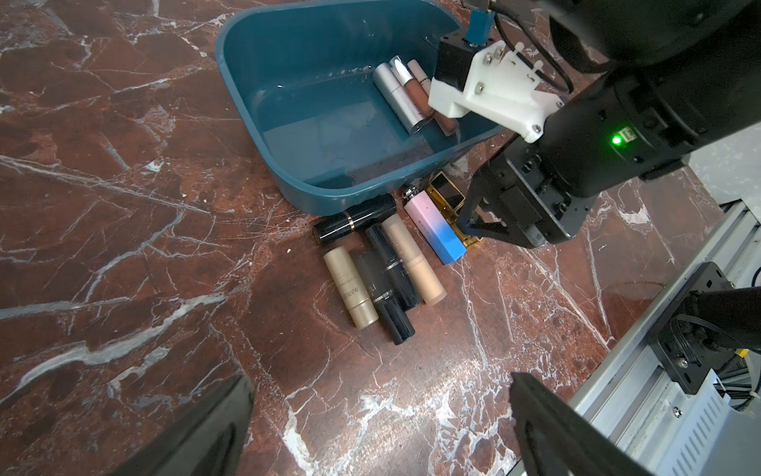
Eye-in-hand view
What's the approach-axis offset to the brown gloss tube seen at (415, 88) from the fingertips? 0.274m.
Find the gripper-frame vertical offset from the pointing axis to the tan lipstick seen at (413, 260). Down 0.039m.
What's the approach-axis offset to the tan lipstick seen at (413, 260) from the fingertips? 0.143m.
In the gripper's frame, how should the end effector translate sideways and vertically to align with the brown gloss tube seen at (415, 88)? Right 0.042m / up 0.091m.
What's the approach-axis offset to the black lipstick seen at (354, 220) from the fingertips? 0.153m.
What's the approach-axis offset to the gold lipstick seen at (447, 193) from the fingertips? 0.201m.
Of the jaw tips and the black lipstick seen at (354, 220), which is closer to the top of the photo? The black lipstick seen at (354, 220).
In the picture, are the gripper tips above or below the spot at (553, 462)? Above.
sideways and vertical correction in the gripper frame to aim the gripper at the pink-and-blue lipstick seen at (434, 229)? Right 0.054m / down 0.021m.
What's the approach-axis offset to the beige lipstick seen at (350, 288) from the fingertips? 0.113m.
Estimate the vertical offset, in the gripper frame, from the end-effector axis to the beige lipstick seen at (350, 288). Down 0.045m.
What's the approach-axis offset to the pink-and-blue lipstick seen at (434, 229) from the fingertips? 0.167m.
